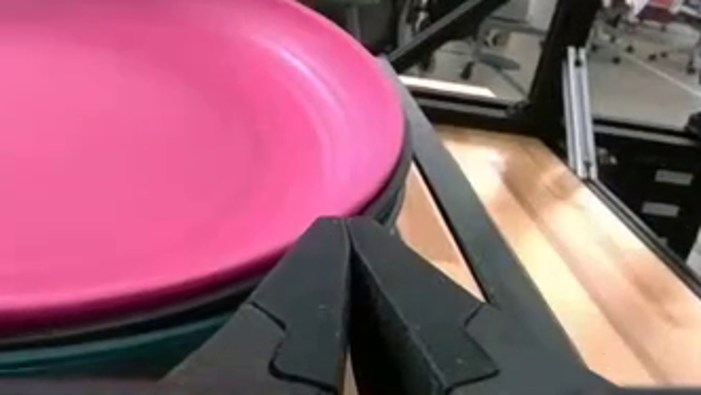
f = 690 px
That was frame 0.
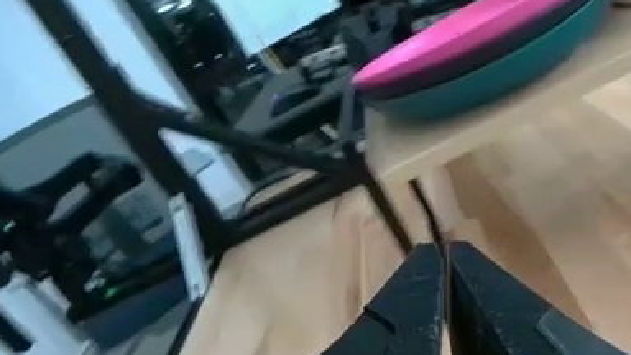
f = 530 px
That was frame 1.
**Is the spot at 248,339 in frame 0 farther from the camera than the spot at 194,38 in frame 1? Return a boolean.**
False

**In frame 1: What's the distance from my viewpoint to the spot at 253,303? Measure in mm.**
624

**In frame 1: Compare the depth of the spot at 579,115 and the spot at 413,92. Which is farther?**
spot at 579,115

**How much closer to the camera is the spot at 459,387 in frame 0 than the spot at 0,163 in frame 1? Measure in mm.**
1943

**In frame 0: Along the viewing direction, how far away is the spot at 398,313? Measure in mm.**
75

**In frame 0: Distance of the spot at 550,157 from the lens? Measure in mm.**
849

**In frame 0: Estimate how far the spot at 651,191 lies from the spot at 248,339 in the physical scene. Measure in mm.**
926

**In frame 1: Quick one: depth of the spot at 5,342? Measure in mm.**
765

